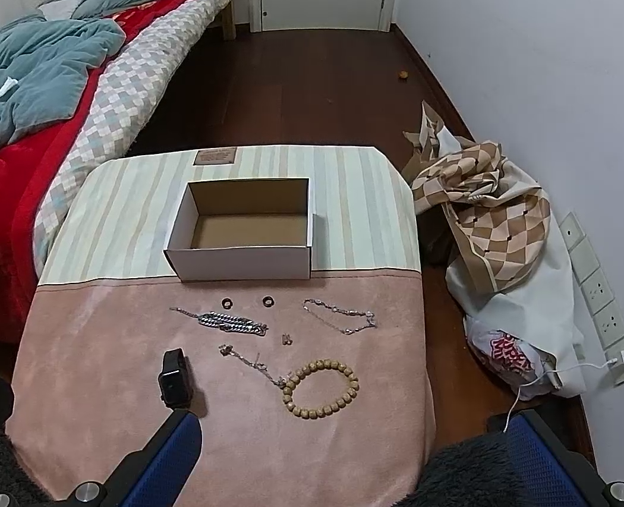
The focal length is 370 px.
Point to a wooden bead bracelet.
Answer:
(322, 389)

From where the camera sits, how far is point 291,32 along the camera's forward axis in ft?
7.071

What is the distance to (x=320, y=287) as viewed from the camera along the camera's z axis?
18.71 inches

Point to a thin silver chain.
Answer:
[342,316]

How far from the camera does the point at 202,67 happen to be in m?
1.850

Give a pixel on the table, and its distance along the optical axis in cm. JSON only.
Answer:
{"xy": [119, 380], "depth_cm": 39.8}

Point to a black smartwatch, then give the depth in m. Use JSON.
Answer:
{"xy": [176, 378], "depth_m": 0.354}

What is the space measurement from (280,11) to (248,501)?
259.4 centimetres

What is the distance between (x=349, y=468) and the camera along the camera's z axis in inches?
13.43

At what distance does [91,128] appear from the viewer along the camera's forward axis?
27.39 inches

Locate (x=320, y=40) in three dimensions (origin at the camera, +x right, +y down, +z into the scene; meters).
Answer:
(0.016, -1.367, 2.062)

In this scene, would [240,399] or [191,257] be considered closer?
[240,399]

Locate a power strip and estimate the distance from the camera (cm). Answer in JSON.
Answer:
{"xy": [601, 297], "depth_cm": 65.6}

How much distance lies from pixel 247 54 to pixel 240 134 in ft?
2.845

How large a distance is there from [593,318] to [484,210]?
0.401m

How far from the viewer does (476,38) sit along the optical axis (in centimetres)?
115.7

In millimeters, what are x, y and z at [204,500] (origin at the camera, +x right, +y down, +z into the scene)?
(-125, 258, 318)

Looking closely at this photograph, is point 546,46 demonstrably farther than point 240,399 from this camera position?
Yes

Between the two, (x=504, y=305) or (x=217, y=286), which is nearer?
(x=217, y=286)

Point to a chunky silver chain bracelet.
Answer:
[232,322]

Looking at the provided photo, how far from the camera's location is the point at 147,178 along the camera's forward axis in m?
0.610

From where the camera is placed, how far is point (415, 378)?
40.3 cm

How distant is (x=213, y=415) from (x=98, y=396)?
0.532 feet
